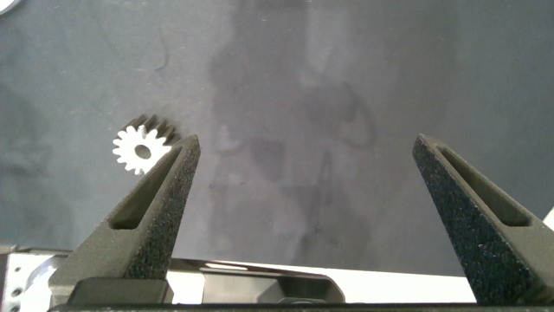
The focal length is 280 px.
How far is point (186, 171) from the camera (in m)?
0.11
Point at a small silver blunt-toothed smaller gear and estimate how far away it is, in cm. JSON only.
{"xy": [147, 138], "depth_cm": 24.2}
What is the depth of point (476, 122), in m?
0.28
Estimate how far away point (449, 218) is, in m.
0.10
